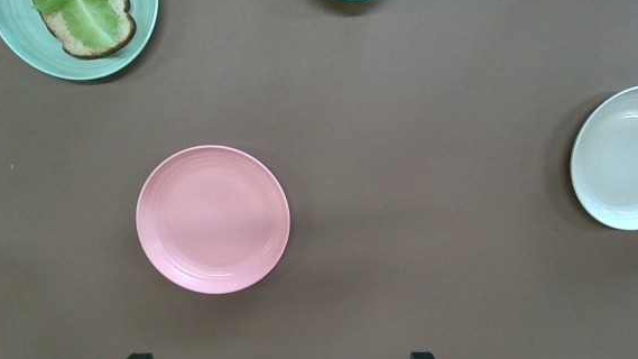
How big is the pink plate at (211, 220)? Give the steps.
Physical size ≈ 19.9 cm
Opposite edges: (136, 219), (289, 219)
Apparent size = 289 - 136 = 153 px
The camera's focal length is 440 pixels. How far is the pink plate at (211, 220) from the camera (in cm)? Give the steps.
Depth = focal length * physical size / apparent size = 440 * 19.9 / 153 = 57.2 cm
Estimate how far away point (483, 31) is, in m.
0.560
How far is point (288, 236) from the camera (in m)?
0.597
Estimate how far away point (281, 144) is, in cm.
57.4
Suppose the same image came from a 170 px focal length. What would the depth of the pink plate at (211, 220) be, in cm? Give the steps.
Depth = focal length * physical size / apparent size = 170 * 19.9 / 153 = 22.1 cm
